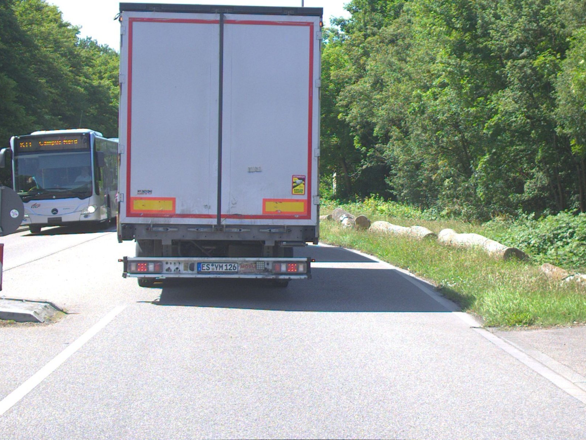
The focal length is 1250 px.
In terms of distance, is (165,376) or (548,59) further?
(548,59)

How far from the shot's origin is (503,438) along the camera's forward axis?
309 inches

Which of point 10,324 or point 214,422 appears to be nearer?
point 214,422

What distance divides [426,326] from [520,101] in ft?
73.4

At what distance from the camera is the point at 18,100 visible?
2451 inches

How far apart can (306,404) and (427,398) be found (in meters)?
1.02

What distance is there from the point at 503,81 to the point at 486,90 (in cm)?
255

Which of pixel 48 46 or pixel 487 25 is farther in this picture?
pixel 48 46

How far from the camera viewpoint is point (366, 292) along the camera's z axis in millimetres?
18154

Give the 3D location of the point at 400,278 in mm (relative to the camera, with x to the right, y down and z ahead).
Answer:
(1783, 956, 20831)

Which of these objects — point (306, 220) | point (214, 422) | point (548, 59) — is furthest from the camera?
point (548, 59)

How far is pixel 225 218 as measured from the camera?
50.4 ft

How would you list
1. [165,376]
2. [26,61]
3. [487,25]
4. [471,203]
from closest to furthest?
1. [165,376]
2. [487,25]
3. [471,203]
4. [26,61]

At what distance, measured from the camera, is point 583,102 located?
30086mm

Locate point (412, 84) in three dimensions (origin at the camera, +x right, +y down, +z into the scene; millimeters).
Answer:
(4532, -5117, 47556)

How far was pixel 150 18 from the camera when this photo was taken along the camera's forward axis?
15.3 metres

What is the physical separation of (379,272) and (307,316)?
708cm

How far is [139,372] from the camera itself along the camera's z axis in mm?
10239

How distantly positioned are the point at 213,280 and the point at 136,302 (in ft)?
3.54

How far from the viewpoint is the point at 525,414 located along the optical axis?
339 inches

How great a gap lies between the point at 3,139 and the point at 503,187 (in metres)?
26.8

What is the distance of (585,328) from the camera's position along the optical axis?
44.2 feet

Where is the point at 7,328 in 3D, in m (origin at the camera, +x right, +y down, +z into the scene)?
(-3.01, 1.14, 13.25)
